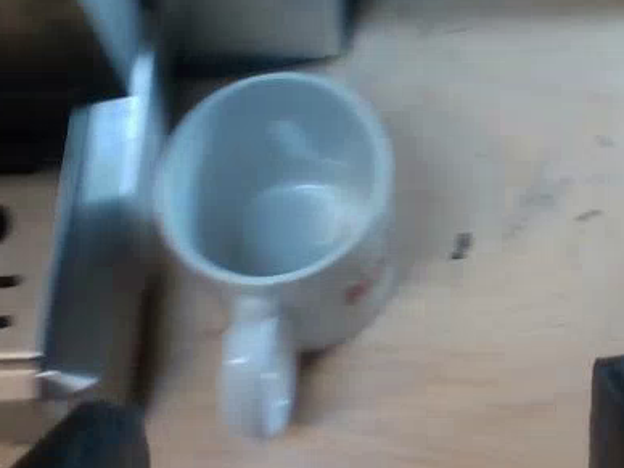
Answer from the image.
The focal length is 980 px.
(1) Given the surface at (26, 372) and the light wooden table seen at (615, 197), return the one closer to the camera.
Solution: The surface at (26, 372)
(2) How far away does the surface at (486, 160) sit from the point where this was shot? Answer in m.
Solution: 0.443 meters
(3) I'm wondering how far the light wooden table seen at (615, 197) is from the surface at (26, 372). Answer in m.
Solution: 0.255 meters
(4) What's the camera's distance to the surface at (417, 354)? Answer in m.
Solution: 0.414 meters
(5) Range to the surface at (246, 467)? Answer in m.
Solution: 0.405 meters
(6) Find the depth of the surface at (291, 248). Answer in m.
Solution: 0.431 meters
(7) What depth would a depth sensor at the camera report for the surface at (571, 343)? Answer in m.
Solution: 0.408 meters
